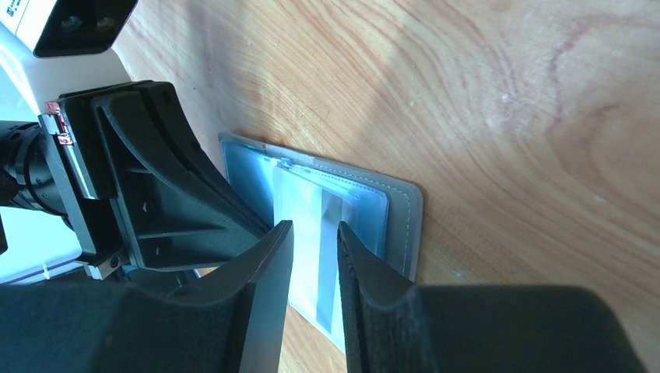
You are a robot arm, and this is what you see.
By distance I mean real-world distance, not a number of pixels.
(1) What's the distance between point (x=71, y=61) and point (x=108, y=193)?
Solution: 68 millimetres
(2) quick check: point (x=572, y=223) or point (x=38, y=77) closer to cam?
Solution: Point (x=572, y=223)
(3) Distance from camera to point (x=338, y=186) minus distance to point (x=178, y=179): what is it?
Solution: -27 millimetres
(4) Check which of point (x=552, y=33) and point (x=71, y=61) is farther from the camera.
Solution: Point (x=71, y=61)
